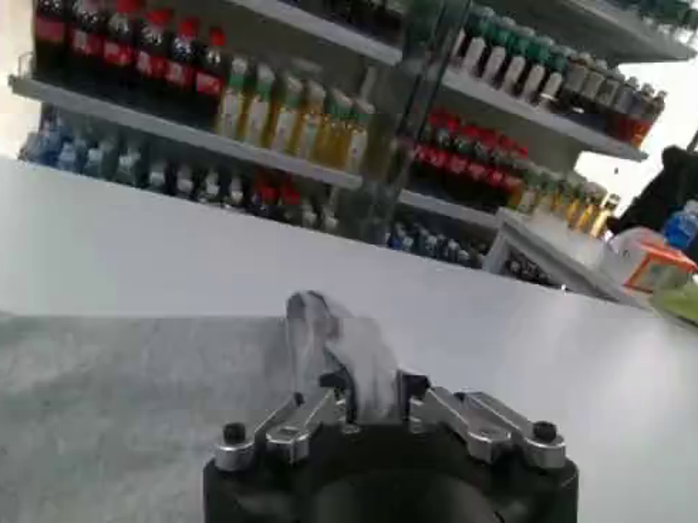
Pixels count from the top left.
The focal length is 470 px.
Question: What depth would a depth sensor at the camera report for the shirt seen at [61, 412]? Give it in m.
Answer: About 0.23 meters.

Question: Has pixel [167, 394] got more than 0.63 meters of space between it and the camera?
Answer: No.

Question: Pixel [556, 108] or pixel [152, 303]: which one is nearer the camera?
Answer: Pixel [152, 303].

